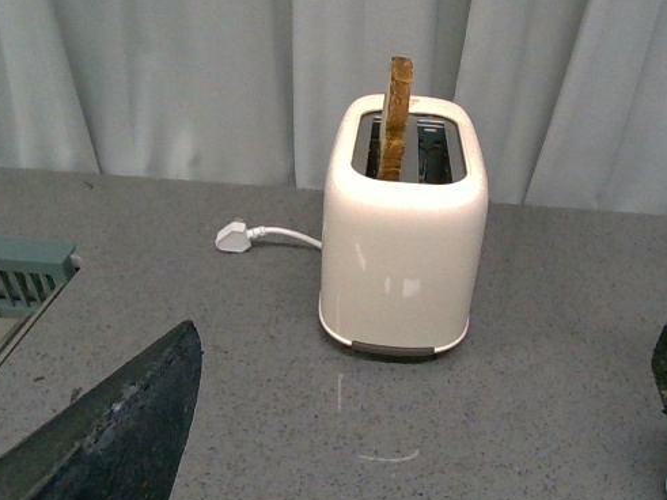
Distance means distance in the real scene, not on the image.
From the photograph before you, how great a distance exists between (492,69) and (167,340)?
591mm

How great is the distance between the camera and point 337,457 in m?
0.40

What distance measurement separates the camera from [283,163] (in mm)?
728

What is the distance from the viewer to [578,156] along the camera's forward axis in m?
0.65

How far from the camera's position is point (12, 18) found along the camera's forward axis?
25.44 inches

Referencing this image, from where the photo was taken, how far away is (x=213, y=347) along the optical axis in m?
0.49

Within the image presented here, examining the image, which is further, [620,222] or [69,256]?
[620,222]

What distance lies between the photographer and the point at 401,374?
1.510 feet

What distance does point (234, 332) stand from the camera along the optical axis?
1.650 ft

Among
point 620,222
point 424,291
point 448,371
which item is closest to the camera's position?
point 424,291

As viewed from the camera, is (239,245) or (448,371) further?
(239,245)

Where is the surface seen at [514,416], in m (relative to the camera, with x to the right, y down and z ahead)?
(0.144, 0.133, 0.424)

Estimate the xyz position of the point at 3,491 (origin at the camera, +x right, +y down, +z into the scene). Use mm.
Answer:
(-37, 27, 64)

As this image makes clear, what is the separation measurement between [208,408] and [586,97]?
0.52m

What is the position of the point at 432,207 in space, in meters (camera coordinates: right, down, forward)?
(0.071, -0.031, 0.386)

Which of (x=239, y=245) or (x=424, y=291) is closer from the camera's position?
(x=424, y=291)

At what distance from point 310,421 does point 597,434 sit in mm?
224

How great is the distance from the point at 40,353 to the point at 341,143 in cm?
31.4

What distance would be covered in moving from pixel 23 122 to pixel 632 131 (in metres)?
0.77

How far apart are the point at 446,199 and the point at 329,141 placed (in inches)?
12.99

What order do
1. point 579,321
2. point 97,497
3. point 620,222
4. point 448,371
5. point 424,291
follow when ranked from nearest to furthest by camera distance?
1. point 97,497
2. point 424,291
3. point 448,371
4. point 579,321
5. point 620,222

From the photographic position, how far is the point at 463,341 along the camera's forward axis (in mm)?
493

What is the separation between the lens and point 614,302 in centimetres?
54.3
